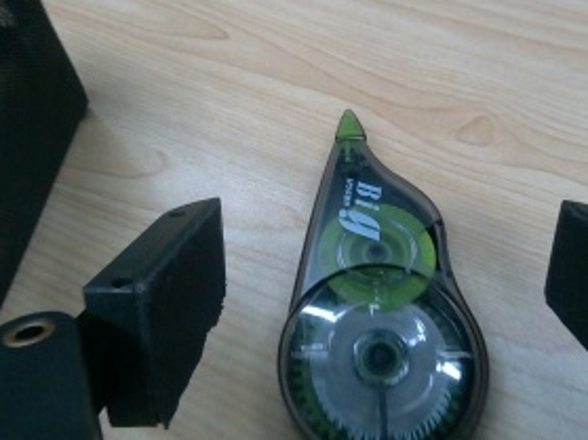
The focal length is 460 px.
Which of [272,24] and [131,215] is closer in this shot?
[131,215]

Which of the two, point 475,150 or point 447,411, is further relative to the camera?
point 475,150

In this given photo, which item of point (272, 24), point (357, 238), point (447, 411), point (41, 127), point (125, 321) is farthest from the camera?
point (272, 24)

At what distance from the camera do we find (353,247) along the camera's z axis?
0.119 metres

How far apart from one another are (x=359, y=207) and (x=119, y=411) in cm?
7.6

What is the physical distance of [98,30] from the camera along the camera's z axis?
0.192m

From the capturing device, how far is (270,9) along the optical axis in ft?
0.632

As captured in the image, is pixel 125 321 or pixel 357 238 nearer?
pixel 125 321

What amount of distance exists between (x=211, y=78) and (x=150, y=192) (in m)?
0.052

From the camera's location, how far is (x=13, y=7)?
0.393 feet

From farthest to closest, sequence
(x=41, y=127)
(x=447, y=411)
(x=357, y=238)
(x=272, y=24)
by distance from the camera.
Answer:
(x=272, y=24), (x=41, y=127), (x=357, y=238), (x=447, y=411)

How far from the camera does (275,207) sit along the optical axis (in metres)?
0.144

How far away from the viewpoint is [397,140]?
0.505 feet

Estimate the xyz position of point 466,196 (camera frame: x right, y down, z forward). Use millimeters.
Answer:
(55, -7, 141)

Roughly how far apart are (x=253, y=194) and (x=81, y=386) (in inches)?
3.80

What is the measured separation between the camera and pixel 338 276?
0.116 m

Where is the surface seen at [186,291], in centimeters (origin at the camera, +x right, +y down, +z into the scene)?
(-1.8, 1.2, 8.1)

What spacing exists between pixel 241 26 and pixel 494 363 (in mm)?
156

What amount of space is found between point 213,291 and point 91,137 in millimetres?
97

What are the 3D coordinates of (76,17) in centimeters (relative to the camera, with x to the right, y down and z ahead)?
(-8.9, -8.4, 19.7)

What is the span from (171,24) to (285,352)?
0.146m

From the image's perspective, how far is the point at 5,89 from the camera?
0.397ft

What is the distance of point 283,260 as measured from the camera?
0.444 ft
